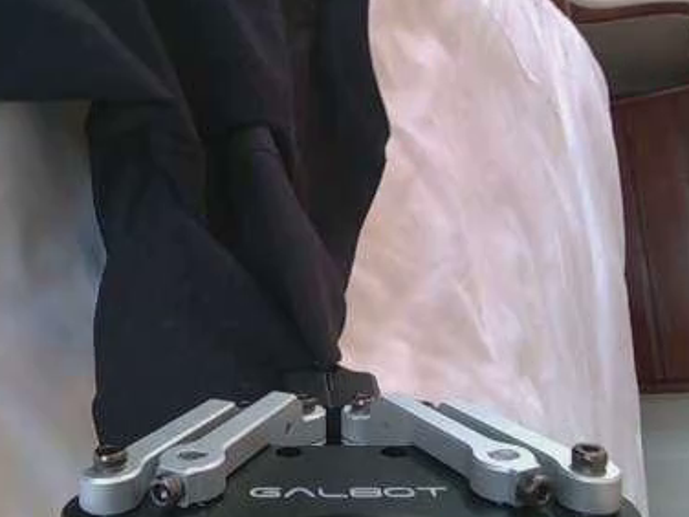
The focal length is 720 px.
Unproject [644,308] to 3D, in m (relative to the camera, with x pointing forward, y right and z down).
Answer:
(2.690, 1.079, 0.179)

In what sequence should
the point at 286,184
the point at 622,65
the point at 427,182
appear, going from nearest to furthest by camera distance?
the point at 286,184 < the point at 427,182 < the point at 622,65

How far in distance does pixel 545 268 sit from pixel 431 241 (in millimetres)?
308

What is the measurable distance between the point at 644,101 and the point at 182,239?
2921 mm

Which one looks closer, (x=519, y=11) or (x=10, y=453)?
(x=10, y=453)

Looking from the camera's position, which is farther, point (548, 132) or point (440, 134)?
point (548, 132)

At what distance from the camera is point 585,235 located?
1019 millimetres

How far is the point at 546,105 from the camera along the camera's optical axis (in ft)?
3.098

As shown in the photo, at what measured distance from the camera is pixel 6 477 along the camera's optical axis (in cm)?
23.3

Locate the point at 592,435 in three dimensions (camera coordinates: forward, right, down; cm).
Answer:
(89.0, 29.4, 21.0)

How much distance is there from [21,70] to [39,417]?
4.84 inches

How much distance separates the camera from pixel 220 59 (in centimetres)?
32.3

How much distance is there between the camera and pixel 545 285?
81.1cm

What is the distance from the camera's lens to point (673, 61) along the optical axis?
280.7cm

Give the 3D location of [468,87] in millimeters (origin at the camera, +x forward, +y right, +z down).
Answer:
(696, 119, -166)

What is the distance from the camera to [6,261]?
24.5 cm

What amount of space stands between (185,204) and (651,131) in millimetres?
2856

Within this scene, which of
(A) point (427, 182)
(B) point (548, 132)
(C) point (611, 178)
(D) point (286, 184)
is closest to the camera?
(D) point (286, 184)

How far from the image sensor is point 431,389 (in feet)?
1.670

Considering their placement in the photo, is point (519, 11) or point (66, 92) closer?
point (66, 92)

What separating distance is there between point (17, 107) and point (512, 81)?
65.7 cm

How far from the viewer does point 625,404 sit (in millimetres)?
1160

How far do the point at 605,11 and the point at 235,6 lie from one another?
2.714 meters
